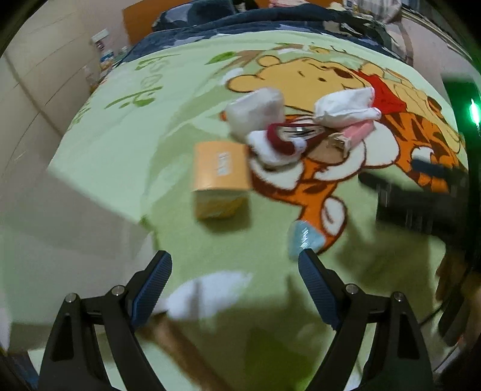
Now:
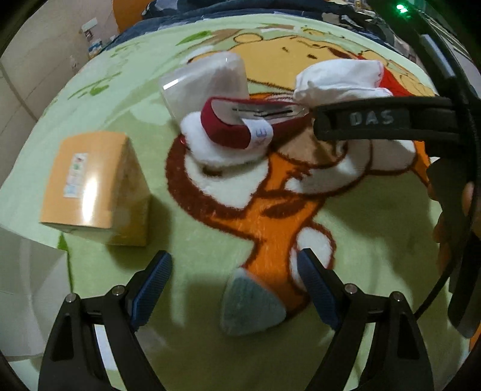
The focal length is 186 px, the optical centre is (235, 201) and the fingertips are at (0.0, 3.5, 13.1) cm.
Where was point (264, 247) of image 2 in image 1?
[307, 209]
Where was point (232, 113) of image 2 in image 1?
[284, 134]
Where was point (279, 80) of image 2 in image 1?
[301, 104]
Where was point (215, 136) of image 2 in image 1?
[276, 148]
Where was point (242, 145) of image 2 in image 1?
[290, 153]
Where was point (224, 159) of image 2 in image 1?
[279, 161]
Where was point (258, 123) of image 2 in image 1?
[298, 140]
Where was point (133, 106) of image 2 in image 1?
[192, 119]
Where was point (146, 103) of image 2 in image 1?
[202, 118]
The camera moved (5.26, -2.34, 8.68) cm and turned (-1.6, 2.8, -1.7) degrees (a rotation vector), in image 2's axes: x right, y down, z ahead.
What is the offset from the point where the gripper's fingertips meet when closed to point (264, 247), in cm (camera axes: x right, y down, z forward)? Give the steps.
In image 1: (307, 209)
Lens distortion: small
Corrected for the turn = (307, 209) rotated by (1.6, -2.8, 1.7) degrees = (296, 206)
Parallax in y = 206 − 247 = -41 px
Pixels from centre = 206 − 201 = 5 px
Depth = (focal length × move down − pixels from centre × move ahead) ÷ parallax = (186 × (-2.34) − 5 × 8.68) ÷ (-41) = (-435.24 − 43.4) ÷ (-41) = -478.64 ÷ (-41) = 11.7 cm
Right of the camera = (x − centre x) × depth ÷ focal length = (264 − 235) × 11.7 ÷ 186 = 1.8 cm
Down from the camera = (y − centre y) × depth ÷ focal length = (247 − 201) × 11.7 ÷ 186 = 2.9 cm
From the fingertips = (right, down, depth) − fingertips = (1.8, 2.9, 11.7) − (0.0, 3.5, 13.1) = (1.8, -0.6, -1.4) cm
Between the fingers? yes
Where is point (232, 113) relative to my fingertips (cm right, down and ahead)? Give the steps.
In image 1: (284, 134)
Lens distortion: too large to triangulate
Depth ≈ 11.7 cm
Right of the camera ≈ -0.2 cm
Down from the camera ≈ -6.0 cm
From the fingertips = (right, down, depth) − fingertips = (-0.2, -6.0, 11.7) − (0.0, 3.5, 13.1) = (-0.2, -9.5, -1.4) cm
Between the fingers? no
